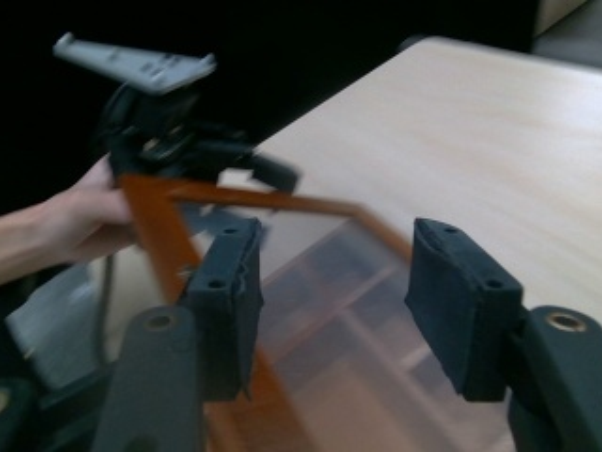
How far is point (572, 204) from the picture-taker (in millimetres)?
349

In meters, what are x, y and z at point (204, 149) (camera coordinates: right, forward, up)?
(-0.074, 0.310, 0.058)

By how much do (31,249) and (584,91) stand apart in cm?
56.1

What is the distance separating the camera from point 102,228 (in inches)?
12.67

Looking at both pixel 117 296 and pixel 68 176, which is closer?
pixel 117 296

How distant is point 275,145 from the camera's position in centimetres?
58.1

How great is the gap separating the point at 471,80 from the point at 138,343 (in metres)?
0.572

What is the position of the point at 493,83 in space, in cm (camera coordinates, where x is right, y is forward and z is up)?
(24.1, 50.8, 17.8)

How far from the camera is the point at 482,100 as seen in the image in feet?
1.615

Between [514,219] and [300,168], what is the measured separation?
0.258 metres

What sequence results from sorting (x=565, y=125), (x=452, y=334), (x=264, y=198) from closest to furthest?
(x=452, y=334) < (x=264, y=198) < (x=565, y=125)

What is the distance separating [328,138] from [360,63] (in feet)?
2.222

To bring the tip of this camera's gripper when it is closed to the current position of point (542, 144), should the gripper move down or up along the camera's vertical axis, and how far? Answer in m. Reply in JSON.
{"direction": "up", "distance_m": 0.089}

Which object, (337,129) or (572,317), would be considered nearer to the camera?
(572,317)

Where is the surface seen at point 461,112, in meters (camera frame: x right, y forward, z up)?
(0.193, 0.490, 0.137)

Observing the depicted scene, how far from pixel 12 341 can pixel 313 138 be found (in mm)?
429

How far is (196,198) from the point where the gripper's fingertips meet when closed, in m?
0.165

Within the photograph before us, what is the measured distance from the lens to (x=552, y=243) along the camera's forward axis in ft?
1.086

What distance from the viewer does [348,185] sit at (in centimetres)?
46.6

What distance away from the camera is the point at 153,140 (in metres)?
0.289

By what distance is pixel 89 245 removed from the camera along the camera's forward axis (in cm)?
32.3

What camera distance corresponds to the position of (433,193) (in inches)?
16.28

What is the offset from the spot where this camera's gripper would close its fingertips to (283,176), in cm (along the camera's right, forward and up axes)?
(-2.3, 21.3, 4.6)

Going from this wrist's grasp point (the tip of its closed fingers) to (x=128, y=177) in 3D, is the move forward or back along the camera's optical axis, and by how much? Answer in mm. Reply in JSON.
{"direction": "forward", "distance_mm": 141}

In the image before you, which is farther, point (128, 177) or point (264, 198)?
point (264, 198)

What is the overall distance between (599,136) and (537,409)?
1.390ft

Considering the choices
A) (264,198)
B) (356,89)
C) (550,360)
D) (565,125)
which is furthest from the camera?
(356,89)
